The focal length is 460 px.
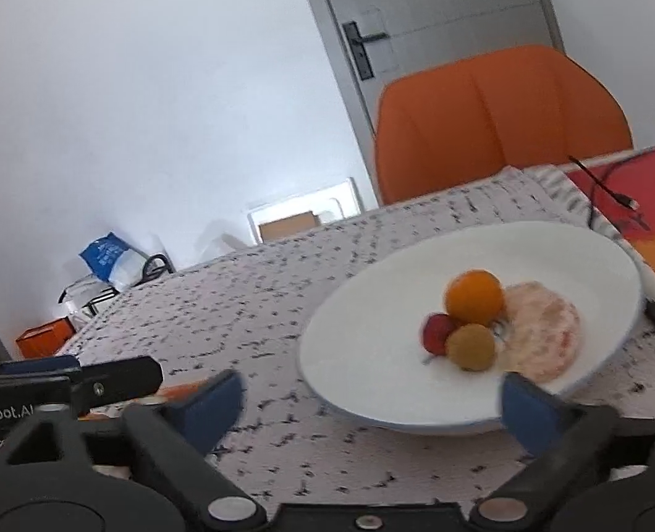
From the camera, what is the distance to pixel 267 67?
1666 mm

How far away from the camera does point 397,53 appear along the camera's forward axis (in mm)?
1568

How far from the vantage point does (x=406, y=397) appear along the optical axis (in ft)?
0.811

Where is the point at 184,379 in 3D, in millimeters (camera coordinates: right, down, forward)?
(-120, 93, 365)

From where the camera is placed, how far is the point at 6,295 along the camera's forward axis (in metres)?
2.336

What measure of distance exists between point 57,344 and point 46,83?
1.362m

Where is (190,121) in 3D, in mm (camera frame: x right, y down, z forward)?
(-577, -596, 1796)

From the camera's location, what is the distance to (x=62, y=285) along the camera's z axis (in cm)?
223.5

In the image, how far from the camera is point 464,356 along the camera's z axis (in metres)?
0.240

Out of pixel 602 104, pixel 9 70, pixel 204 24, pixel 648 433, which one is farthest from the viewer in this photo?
pixel 9 70

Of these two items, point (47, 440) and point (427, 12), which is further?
point (427, 12)

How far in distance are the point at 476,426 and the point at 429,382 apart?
7.7cm

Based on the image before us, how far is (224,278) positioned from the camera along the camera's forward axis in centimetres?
56.5

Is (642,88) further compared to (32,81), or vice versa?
(32,81)

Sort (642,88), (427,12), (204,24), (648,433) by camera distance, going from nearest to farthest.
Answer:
(648,433), (642,88), (427,12), (204,24)

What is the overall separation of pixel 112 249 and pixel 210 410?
6.856 ft

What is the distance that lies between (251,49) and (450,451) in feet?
5.744

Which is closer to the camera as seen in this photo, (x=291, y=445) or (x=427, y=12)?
(x=291, y=445)

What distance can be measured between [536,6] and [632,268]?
65.14 inches

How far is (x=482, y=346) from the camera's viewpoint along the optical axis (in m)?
0.235

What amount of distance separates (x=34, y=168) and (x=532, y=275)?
2.408 m

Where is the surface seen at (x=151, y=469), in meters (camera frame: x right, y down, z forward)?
(-0.032, 0.035, 0.071)

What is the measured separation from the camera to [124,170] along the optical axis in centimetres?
192.4
